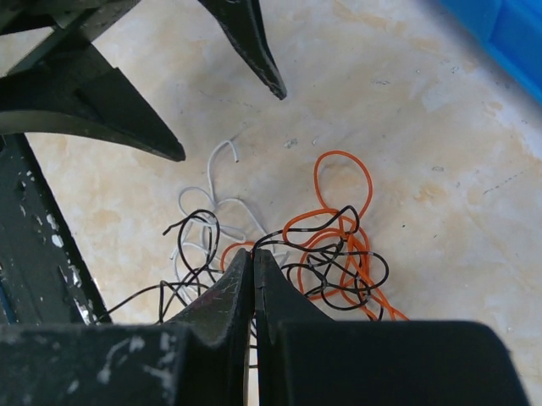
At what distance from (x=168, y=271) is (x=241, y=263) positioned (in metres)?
0.131

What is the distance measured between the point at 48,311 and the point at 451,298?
0.262m

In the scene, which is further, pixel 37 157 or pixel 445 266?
pixel 37 157

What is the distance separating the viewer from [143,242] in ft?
0.807

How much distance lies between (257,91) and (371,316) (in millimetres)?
155

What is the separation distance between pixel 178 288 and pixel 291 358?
0.701 ft

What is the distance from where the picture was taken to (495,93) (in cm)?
20.1

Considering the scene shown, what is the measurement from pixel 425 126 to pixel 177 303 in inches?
7.23

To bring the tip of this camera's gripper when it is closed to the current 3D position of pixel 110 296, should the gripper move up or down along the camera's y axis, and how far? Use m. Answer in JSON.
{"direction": "down", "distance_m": 0.042}

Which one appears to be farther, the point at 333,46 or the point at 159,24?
the point at 159,24

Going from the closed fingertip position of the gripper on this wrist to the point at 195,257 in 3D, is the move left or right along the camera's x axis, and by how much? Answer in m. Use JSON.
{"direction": "left", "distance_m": 0.043}

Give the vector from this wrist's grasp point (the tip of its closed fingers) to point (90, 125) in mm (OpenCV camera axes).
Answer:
(-77, -57, 18)

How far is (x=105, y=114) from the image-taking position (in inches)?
6.91

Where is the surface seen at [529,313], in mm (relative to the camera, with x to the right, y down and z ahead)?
(127, 54, 179)

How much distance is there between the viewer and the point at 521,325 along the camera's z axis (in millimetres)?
179

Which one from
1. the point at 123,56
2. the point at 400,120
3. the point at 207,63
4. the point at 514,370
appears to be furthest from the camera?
the point at 123,56

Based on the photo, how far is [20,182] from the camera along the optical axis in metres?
0.284

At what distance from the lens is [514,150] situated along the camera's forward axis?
0.194 meters

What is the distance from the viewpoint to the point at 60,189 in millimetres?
274

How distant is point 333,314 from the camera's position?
0.204m

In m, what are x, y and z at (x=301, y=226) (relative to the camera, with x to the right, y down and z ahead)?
(0.018, 0.014, 0.218)

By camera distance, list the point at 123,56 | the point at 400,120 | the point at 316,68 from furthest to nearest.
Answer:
the point at 123,56 > the point at 316,68 > the point at 400,120

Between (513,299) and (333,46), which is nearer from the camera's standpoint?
(513,299)

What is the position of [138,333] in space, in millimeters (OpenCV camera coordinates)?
(-12, 12, 33)

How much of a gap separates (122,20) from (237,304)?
0.282m

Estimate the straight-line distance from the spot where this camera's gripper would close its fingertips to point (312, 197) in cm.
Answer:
8.1

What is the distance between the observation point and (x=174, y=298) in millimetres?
233
